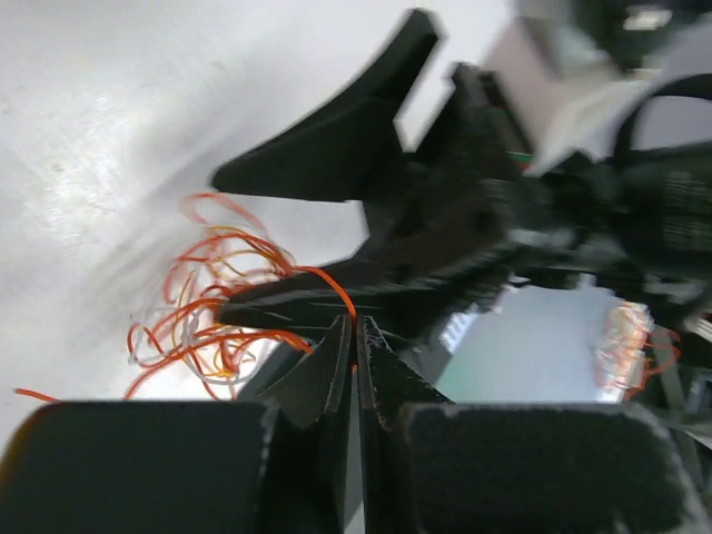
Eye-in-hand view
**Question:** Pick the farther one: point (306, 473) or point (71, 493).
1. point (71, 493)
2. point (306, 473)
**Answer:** 2.

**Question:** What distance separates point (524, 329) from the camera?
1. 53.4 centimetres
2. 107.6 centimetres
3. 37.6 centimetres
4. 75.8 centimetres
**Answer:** 1.

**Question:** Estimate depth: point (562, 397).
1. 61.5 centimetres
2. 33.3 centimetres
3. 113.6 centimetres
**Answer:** 1.

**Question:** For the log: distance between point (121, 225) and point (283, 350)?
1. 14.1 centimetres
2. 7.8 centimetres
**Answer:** 1.

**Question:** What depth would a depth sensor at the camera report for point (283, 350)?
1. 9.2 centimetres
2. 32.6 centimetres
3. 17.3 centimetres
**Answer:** 2.

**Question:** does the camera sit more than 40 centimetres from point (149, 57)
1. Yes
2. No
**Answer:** 2.

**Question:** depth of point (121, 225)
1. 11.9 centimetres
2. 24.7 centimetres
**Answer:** 2.

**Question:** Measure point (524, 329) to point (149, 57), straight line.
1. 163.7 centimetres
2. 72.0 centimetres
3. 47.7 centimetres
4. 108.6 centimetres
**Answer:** 3.

